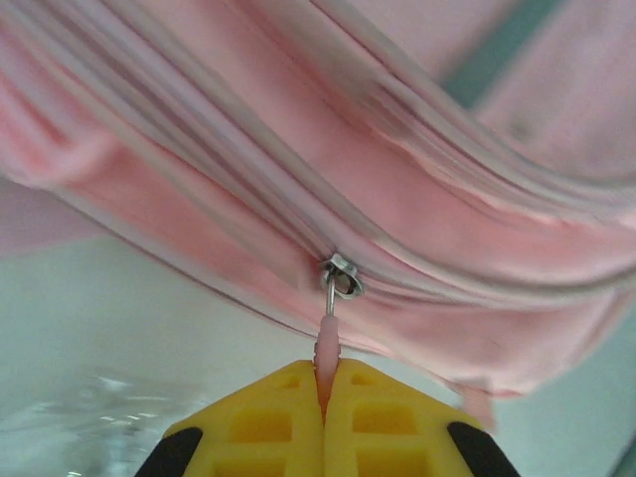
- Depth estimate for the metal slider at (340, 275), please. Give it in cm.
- 17.9 centimeters from the camera.
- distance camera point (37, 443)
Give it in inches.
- Maybe 5.6 inches.
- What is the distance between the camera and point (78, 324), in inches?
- Approximately 5.9 inches.
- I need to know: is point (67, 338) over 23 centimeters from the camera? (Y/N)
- N
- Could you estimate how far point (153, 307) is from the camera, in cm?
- I'd say 16.1 centimeters.
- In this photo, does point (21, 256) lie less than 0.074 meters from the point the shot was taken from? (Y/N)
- N
